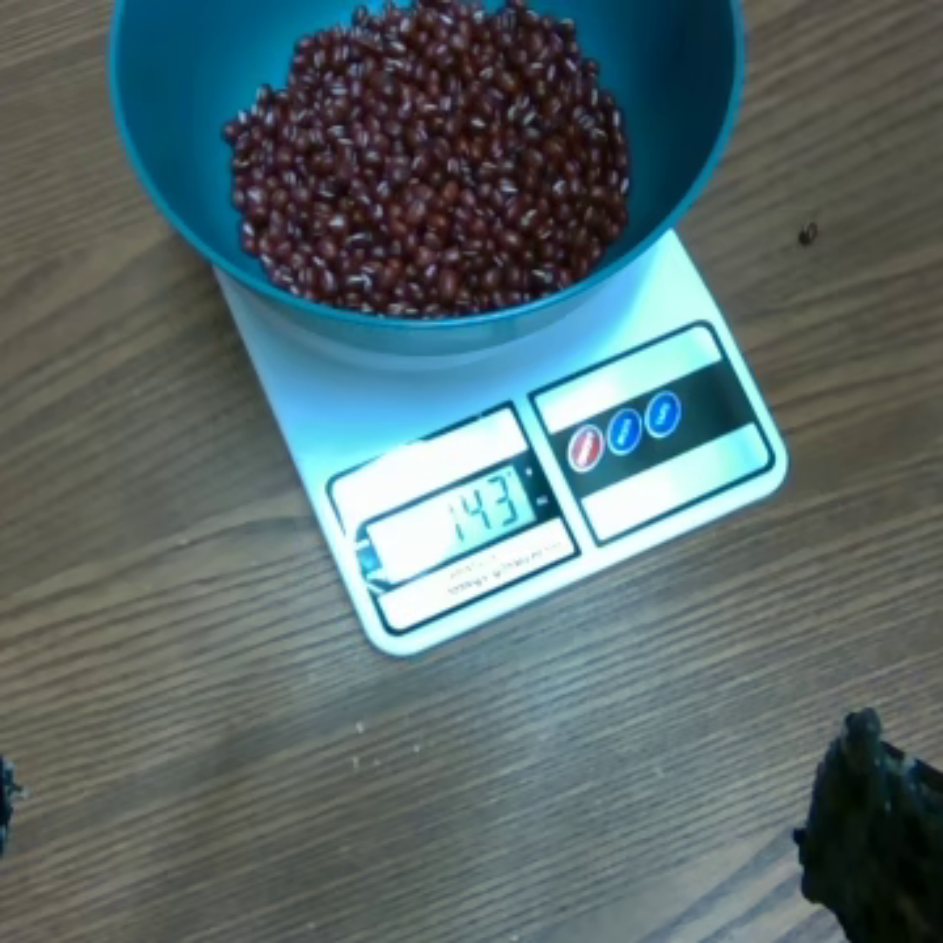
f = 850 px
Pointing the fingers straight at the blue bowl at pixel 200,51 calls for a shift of 0.068 m to the left and 0.075 m up.
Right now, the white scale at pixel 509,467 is 0.192 m from the gripper tips.
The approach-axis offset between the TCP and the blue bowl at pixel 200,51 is 0.219 m.
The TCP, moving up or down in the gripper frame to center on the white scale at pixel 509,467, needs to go 0.050 m down.
